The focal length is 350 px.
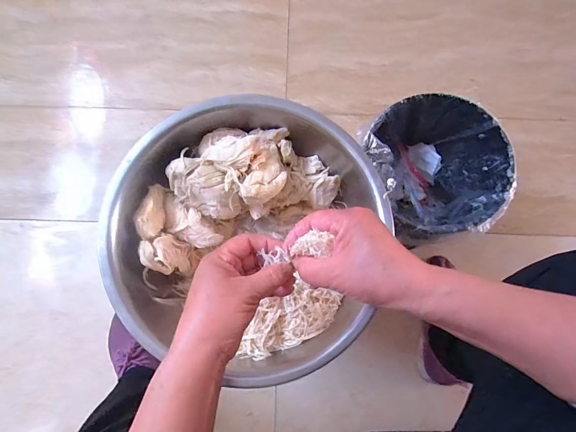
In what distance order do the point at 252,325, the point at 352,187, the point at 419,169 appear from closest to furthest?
1. the point at 252,325
2. the point at 352,187
3. the point at 419,169

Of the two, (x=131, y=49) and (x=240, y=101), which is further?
(x=131, y=49)

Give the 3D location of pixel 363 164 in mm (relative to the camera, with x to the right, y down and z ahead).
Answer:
(92, -64, 423)

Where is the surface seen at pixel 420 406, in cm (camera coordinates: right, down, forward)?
(25.5, 36.7, 66.4)

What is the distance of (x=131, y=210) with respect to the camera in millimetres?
421

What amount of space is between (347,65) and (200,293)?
69.3 centimetres

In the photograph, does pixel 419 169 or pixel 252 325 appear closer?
pixel 252 325

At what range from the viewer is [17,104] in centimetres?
81.5

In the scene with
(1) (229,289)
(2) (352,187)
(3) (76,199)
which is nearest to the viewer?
(1) (229,289)

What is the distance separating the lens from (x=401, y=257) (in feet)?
0.869

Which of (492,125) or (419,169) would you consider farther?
(419,169)

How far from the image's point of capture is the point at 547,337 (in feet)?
0.792

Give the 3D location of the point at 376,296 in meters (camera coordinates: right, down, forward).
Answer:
(0.068, 0.062, 0.265)

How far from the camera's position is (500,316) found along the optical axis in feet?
0.819

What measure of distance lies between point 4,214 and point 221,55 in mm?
600

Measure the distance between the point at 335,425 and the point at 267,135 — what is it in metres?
0.590

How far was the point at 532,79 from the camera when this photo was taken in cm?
81.6

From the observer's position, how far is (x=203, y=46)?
82.9cm

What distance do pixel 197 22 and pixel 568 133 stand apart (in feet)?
2.942

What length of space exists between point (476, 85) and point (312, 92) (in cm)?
38.3

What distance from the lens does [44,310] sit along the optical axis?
0.716 m

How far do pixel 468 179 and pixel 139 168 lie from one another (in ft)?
1.644

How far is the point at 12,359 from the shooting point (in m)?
0.695
